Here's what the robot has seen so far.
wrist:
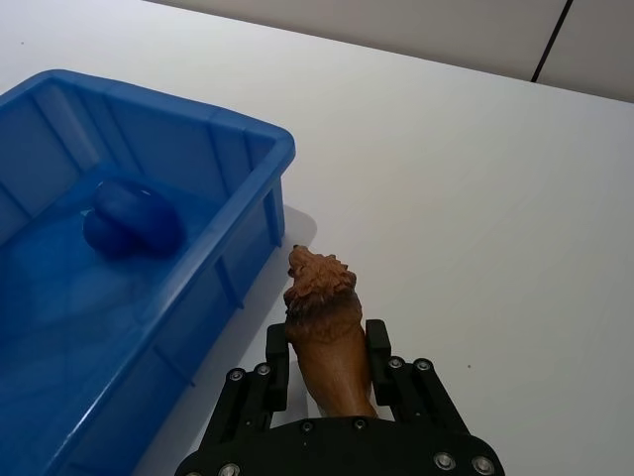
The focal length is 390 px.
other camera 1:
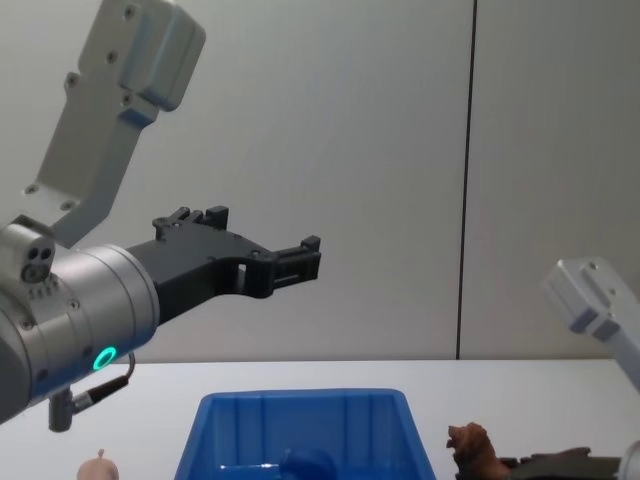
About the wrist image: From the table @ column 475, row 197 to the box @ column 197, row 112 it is 0.19 metres.
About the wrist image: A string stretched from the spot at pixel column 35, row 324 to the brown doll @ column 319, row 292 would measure 0.17 metres.
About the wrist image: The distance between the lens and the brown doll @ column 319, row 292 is 0.16 metres.
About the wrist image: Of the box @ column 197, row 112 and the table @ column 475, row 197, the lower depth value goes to the box.
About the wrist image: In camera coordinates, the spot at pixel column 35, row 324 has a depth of 0.21 metres.
